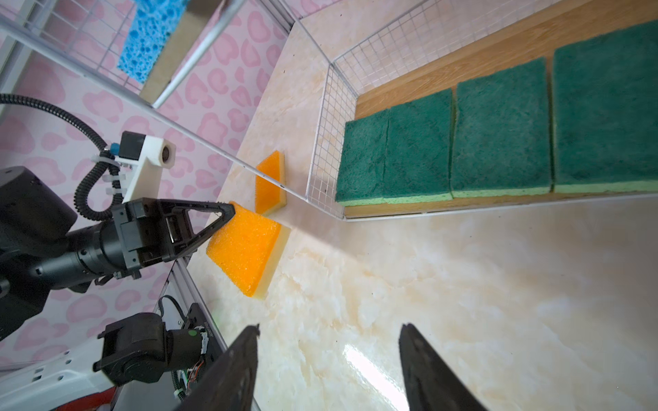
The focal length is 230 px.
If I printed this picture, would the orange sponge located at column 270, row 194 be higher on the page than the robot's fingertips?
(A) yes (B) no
(A)

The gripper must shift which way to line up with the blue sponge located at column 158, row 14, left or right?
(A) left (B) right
(A)

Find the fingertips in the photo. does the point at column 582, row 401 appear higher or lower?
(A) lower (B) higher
(A)

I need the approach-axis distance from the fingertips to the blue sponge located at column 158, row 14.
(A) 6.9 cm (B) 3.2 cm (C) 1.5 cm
(A)

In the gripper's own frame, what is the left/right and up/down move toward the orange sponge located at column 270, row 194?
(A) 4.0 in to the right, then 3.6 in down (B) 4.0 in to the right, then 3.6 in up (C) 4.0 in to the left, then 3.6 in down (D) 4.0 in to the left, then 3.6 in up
(C)

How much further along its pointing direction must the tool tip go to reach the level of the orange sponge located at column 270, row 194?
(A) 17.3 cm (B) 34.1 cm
(B)

